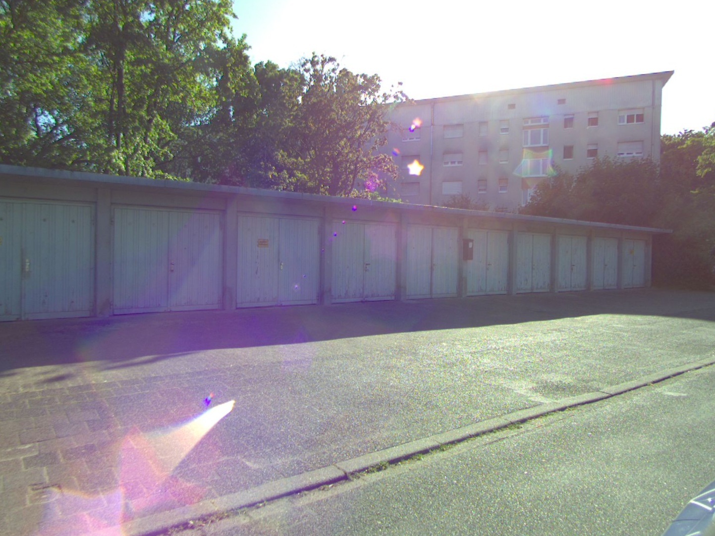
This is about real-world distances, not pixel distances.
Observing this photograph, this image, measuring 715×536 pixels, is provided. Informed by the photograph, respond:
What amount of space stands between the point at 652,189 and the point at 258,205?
2180cm

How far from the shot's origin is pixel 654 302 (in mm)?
17145

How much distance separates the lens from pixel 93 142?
1436cm

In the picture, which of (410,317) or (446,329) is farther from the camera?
(410,317)

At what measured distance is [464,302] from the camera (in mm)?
14774

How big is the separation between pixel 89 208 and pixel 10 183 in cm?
144

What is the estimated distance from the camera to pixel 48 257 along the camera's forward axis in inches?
359

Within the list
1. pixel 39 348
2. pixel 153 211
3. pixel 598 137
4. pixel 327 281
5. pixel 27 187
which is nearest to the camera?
pixel 39 348

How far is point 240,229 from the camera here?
1172 centimetres

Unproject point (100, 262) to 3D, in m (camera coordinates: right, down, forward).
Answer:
(-5.24, -0.10, 9.58)

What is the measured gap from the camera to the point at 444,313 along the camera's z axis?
40.7 feet

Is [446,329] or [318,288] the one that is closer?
[446,329]

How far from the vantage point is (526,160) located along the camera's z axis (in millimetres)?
48591

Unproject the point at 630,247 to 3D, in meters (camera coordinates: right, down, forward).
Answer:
(12.78, -0.96, 24.53)

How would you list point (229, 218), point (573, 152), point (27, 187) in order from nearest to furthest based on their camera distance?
1. point (27, 187)
2. point (229, 218)
3. point (573, 152)

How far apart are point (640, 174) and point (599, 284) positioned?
351 inches

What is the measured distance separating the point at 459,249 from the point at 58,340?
12.6m

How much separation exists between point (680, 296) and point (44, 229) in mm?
20761

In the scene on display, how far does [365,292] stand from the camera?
1429cm

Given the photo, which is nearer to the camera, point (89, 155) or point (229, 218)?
point (229, 218)

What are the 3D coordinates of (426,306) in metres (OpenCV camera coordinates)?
(1.84, 1.00, 13.57)

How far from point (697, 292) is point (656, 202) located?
609 centimetres

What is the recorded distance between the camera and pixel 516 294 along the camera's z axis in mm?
17666
